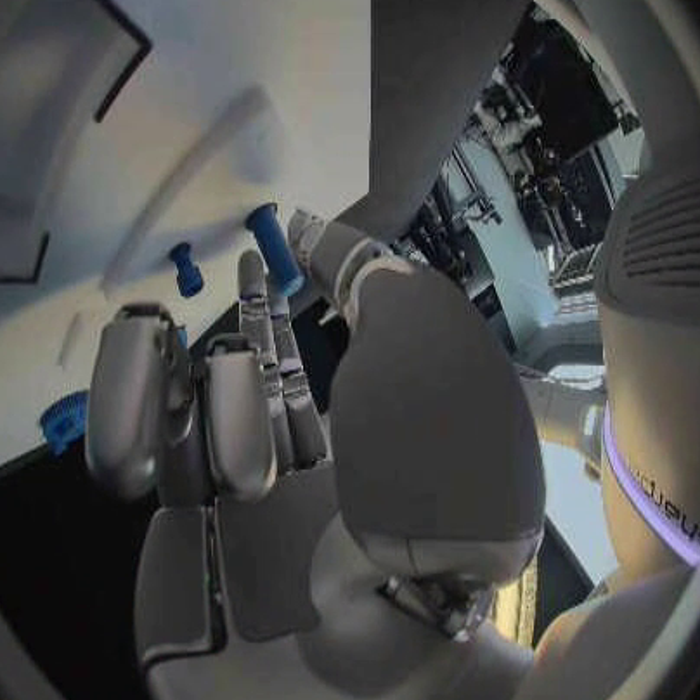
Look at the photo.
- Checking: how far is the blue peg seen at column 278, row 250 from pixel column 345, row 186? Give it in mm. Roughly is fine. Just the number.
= 96
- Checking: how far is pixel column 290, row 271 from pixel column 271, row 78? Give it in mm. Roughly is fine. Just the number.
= 78
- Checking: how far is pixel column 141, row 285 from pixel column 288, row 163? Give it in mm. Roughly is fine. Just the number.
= 98
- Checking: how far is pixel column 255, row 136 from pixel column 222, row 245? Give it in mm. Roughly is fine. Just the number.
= 63
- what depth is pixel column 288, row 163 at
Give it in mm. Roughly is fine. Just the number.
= 110
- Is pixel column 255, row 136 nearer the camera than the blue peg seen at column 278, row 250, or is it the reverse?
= pixel column 255, row 136
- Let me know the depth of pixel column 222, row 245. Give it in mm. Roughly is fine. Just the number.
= 124
